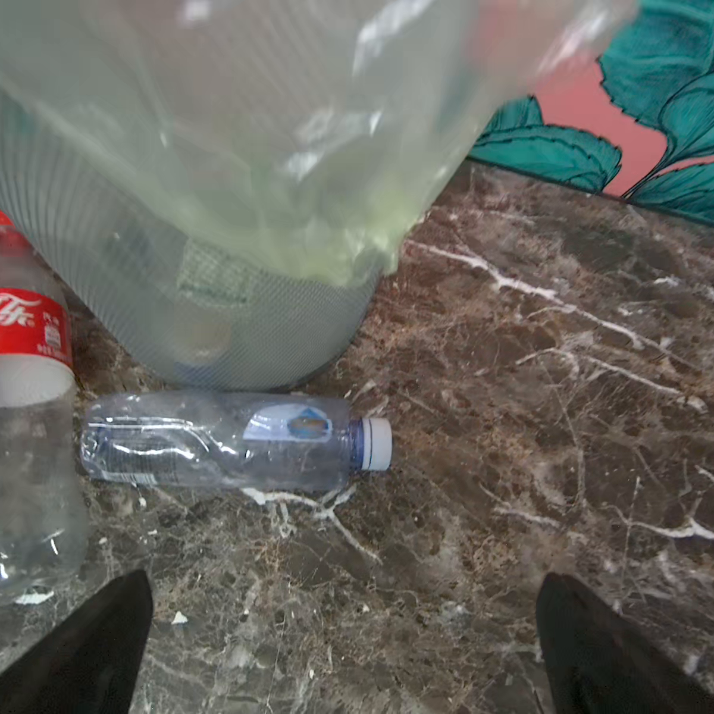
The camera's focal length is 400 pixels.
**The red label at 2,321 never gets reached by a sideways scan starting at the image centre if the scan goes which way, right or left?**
Right

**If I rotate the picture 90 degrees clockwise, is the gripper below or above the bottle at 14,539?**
Below

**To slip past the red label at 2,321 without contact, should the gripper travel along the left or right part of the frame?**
Right

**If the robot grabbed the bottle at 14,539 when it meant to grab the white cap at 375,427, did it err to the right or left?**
Left

